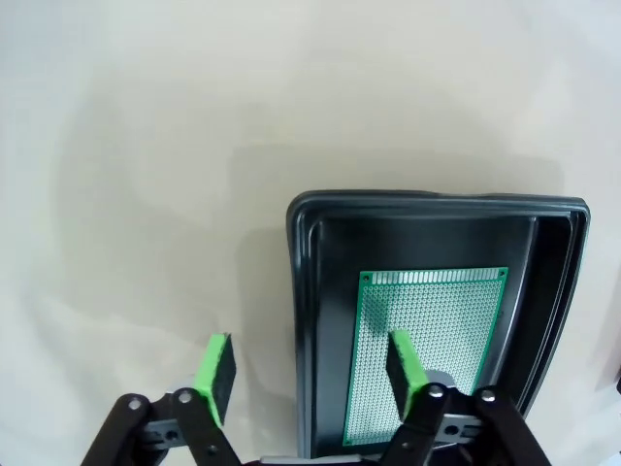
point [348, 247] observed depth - 15.1 cm
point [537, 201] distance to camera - 12.1 cm
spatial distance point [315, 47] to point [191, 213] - 8.6 cm
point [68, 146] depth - 12.8 cm
